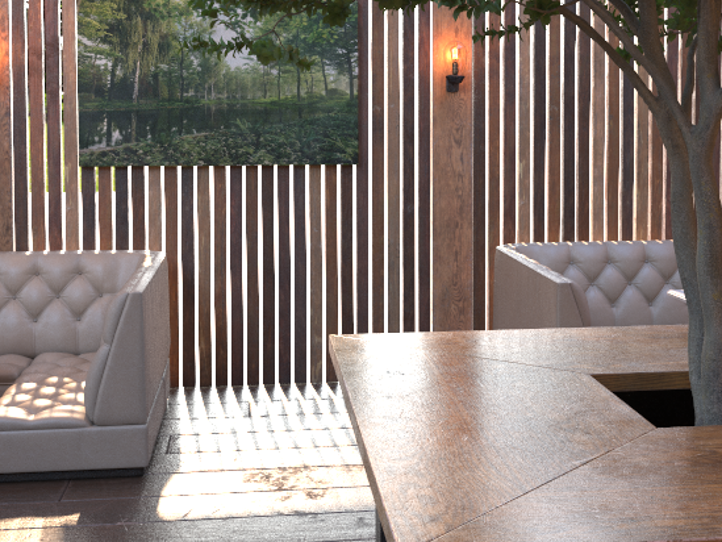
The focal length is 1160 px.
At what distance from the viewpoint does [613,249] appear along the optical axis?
715 cm

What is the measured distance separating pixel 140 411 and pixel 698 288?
132 inches

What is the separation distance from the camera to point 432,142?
7.16 m

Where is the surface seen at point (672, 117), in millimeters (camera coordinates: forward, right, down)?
(2812, 769, -376)

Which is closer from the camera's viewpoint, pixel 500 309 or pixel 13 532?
pixel 13 532

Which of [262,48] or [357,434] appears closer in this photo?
[357,434]

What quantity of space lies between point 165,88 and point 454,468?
5.06m

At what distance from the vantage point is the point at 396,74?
7.07m

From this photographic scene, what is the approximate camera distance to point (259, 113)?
696cm

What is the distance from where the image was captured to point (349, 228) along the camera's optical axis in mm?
7171

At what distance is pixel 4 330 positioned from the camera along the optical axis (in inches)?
266

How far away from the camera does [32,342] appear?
678cm

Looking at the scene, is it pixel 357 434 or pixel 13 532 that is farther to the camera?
pixel 13 532

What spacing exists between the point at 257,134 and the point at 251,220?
52 cm

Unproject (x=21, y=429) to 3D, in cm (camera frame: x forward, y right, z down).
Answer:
(540, -151, 70)

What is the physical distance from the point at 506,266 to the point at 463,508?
4683 millimetres

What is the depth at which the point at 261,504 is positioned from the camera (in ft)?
16.7

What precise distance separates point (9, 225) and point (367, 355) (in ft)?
14.1

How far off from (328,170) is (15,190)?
72.5 inches

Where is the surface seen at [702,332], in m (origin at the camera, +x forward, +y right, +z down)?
(2.78, 0.82, 0.15)

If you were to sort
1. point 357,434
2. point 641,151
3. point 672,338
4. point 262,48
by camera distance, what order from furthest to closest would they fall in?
point 641,151, point 672,338, point 262,48, point 357,434

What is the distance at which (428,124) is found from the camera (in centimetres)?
713

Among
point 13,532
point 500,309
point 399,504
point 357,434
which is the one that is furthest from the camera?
point 500,309
